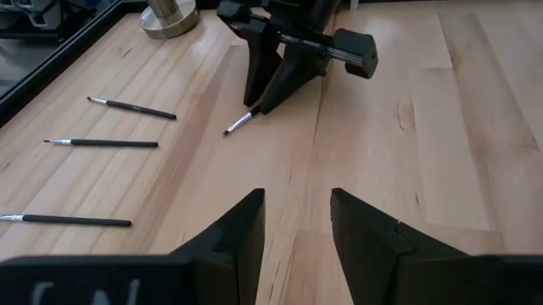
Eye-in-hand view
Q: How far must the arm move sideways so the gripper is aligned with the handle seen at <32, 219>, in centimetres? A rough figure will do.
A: 23 centimetres left
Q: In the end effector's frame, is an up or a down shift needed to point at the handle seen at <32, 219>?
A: down
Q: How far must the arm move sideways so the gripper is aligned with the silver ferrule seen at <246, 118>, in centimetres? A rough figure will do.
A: 4 centimetres left
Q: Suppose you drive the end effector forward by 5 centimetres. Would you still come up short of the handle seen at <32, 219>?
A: yes
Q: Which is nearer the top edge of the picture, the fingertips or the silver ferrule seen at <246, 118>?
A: the silver ferrule seen at <246, 118>
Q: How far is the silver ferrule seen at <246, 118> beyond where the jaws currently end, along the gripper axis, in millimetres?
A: 188 millimetres
